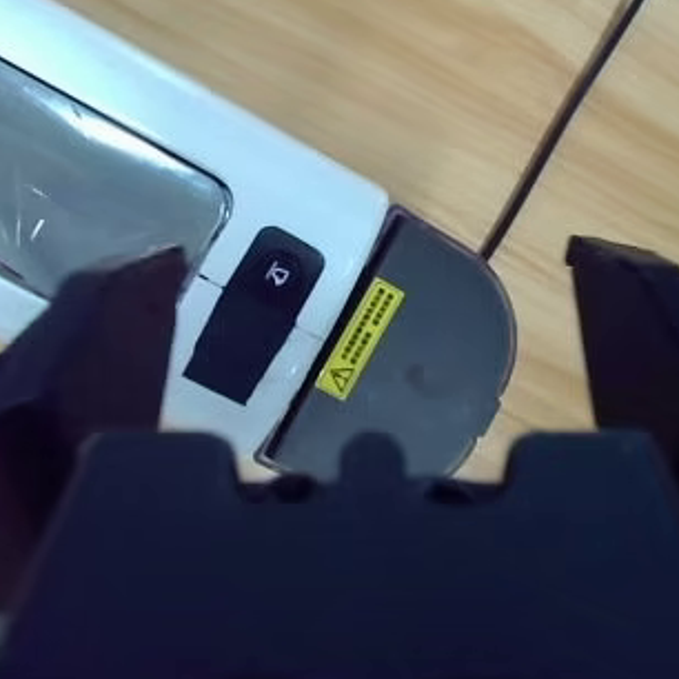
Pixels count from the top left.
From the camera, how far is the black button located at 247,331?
Somewhere near 17.8 cm.

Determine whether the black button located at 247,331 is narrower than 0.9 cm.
Nope

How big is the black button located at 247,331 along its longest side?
4.7 cm or so.

